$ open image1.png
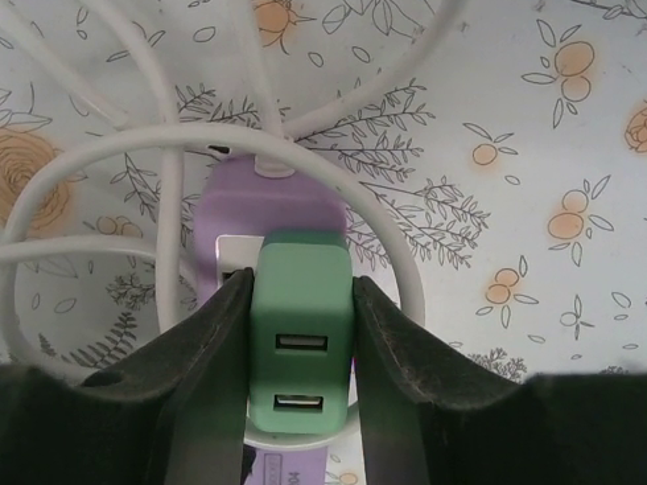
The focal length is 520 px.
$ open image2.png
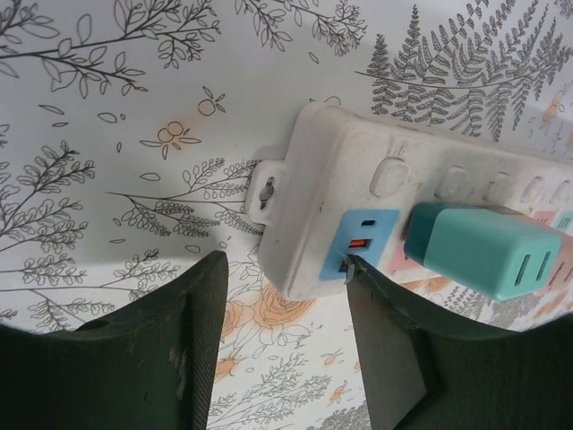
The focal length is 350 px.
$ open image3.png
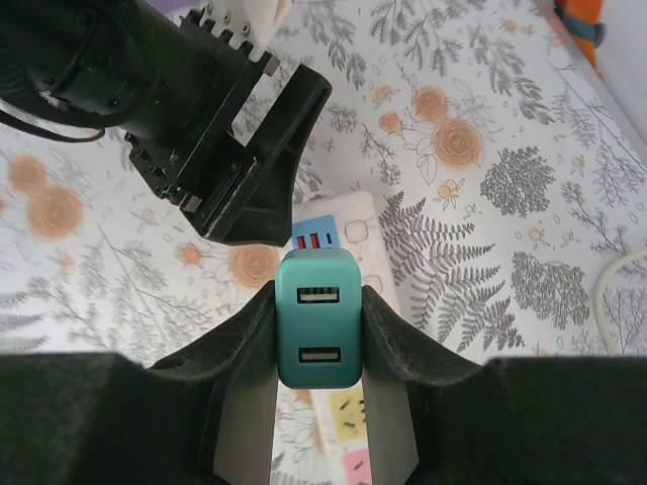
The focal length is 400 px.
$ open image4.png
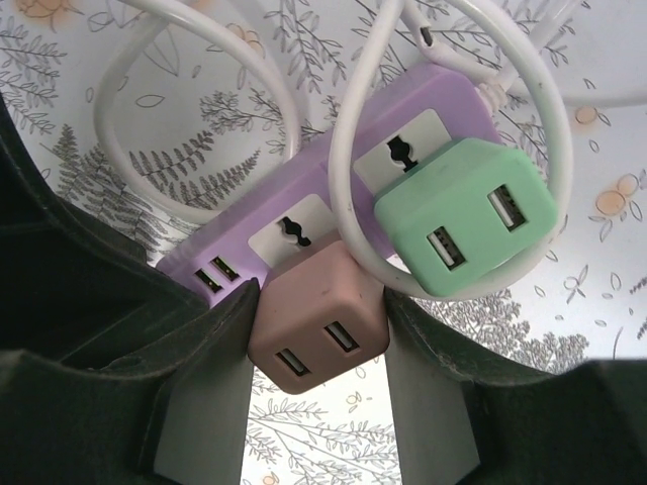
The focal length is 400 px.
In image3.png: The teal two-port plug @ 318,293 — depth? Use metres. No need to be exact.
0.12
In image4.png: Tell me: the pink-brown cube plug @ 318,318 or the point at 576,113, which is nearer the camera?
pink-brown cube plug @ 318,318
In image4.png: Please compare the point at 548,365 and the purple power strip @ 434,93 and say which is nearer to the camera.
purple power strip @ 434,93
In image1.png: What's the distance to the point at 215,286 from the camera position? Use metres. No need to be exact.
0.17
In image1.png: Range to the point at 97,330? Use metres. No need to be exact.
0.23
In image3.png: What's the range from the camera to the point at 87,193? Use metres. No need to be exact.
0.33
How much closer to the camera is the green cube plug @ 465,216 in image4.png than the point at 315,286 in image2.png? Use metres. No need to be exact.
0.05
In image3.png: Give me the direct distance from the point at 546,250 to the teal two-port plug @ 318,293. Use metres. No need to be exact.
0.28
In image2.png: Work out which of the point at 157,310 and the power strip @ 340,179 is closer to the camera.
point at 157,310
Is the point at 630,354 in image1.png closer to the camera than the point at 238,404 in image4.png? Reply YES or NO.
NO.
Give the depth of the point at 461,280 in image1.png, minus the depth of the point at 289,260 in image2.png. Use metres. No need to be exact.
0.07
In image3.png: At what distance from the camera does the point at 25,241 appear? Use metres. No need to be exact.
0.33
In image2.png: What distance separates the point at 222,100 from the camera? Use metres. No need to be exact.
0.12
